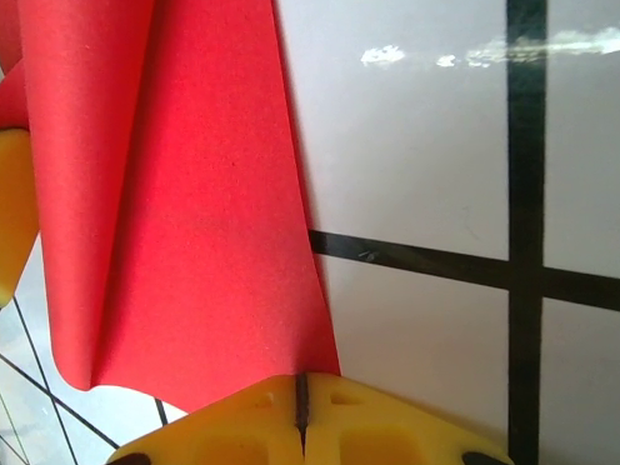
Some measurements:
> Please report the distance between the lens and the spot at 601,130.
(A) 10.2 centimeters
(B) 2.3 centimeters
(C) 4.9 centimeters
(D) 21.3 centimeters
(C) 4.9 centimeters
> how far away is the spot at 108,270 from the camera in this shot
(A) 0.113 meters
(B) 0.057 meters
(A) 0.113 meters
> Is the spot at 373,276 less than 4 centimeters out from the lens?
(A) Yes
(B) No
(B) No
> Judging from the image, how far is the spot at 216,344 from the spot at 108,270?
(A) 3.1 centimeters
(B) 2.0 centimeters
(A) 3.1 centimeters
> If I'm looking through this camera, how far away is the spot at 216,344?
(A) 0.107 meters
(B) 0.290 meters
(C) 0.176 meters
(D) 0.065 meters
(A) 0.107 meters
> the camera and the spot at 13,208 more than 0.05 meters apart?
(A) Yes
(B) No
(A) Yes
